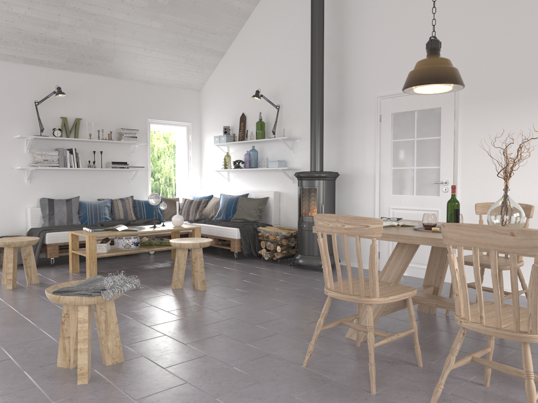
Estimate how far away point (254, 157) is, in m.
6.857
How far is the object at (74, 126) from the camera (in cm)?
664.9
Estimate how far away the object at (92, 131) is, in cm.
681.3
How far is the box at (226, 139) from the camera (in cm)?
751.4
